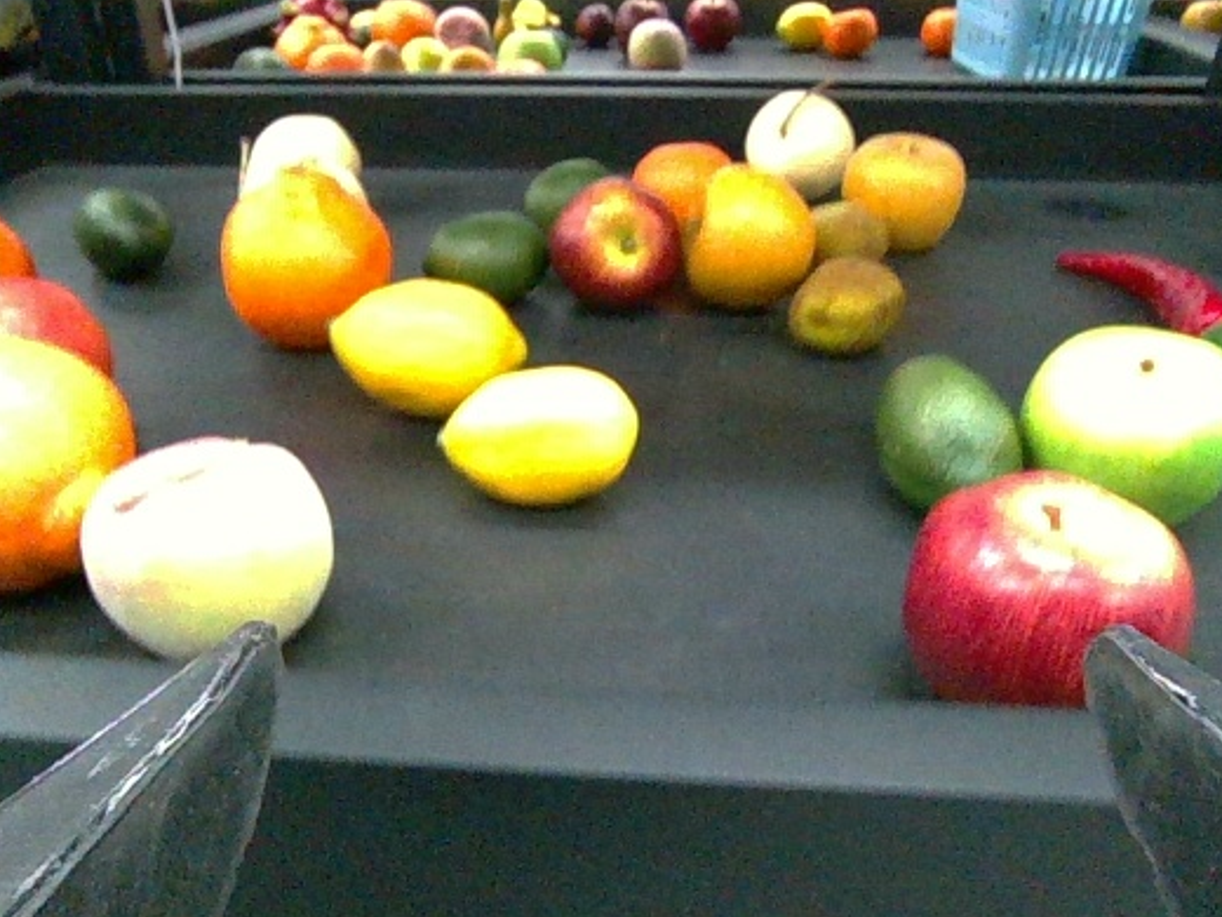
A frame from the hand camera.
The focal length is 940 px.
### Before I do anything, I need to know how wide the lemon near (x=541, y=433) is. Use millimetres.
Looks like 59 millimetres.

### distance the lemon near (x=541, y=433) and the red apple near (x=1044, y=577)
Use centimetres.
They're about 19.9 centimetres apart.

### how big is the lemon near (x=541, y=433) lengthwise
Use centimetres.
Somewhere around 8.5 centimetres.

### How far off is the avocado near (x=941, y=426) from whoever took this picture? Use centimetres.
About 38.0 centimetres from the camera.

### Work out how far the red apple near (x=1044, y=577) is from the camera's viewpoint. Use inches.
I'd estimate 9.9 inches.

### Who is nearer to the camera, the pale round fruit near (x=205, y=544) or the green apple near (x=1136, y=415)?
the pale round fruit

